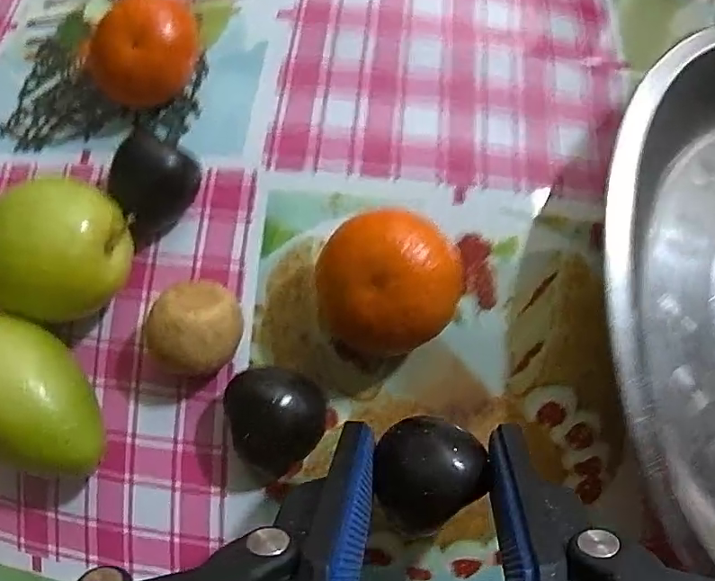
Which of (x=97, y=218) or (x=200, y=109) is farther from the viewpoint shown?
(x=200, y=109)

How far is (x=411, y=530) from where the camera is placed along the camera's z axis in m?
0.118

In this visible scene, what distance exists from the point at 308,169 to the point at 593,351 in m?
0.104

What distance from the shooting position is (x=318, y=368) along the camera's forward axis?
6.05 inches

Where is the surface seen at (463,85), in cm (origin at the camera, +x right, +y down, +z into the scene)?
(3.5, -7.0, 17.6)

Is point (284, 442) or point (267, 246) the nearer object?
point (284, 442)

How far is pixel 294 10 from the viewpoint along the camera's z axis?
18.1 centimetres

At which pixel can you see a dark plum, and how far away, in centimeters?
[429, 483], 10.7 centimeters

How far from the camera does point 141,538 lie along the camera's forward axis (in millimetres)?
139

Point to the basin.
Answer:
(649, 217)

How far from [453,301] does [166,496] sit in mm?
97

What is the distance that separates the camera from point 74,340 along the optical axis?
152 millimetres

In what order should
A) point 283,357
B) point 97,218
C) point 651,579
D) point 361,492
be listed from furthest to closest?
point 283,357, point 97,218, point 361,492, point 651,579

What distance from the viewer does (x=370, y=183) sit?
0.167 m

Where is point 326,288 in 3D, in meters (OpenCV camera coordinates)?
(-0.008, -0.001, 0.136)

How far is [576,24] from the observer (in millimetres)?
186

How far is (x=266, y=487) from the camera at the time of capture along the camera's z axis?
14.5 cm

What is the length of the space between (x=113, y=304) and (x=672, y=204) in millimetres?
187

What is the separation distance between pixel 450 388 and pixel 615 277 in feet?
0.183
